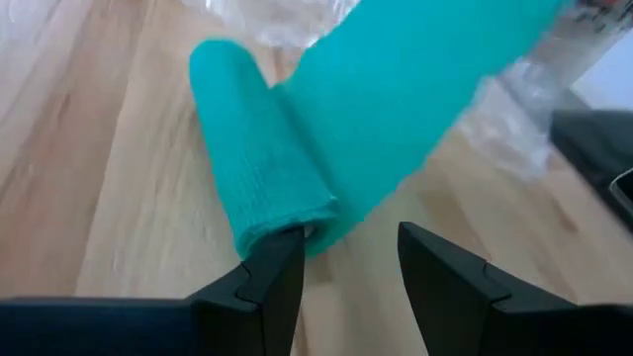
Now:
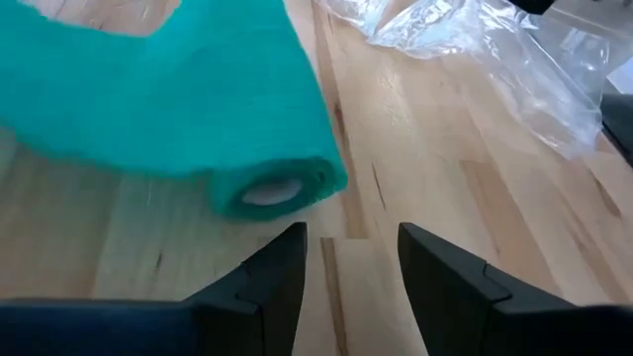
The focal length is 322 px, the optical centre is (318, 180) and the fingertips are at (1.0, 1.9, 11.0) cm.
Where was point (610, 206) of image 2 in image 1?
[565, 222]
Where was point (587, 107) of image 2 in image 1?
[537, 132]
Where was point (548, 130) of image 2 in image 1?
[503, 155]
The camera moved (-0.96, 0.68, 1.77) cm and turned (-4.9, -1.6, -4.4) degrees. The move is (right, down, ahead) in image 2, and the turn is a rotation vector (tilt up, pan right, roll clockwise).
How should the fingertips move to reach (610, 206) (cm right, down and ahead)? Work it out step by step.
Same point in image 1: (565, 222)
Lens distortion: small
Without the rotation = (565, 222) rotated by (4.9, 1.6, 4.4) degrees = (574, 214)
Shift in x = 574 - 610 = -36 px
Pixels from centre = 574 - 318 = 256 px
Depth = (focal length * move right - pixels from centre * move ahead) / shift = (322 * (-0.96) - 256 * 1.77) / (-36) = (-309.12 - 453.12) / (-36) = -762.24 / (-36) = 21.2 cm
Right of the camera ~ 19.5 cm
Down from the camera ~ 1.7 cm
Offset = (right, down, depth) - fingertips = (19.5, 1.7, 21.2) - (1.0, 1.9, 11.0) = (18.5, -0.2, 10.2) cm
Is that point where the fingertips would close? no
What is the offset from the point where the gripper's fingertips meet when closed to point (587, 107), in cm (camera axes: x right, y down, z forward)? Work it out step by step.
Same point in image 1: (537, 132)
Lens distortion: small
Without the rotation = (537, 132) rotated by (4.9, 1.6, 4.4) degrees = (558, 120)
Shift in x = 558 - 587 = -29 px
Pixels from centre = 558 - 318 = 240 px
Depth = (focal length * move right - pixels from centre * move ahead) / shift = (322 * (-0.96) - 240 * 1.77) / (-29) = (-309.12 - 424.8) / (-29) = -733.92 / (-29) = 25.3 cm
Right of the camera ~ 21.4 cm
Down from the camera ~ -5.9 cm
Offset = (right, down, depth) - fingertips = (21.4, -5.9, 25.3) - (1.0, 1.9, 11.0) = (20.4, -7.8, 14.3) cm
Is that point where the fingertips would close? no
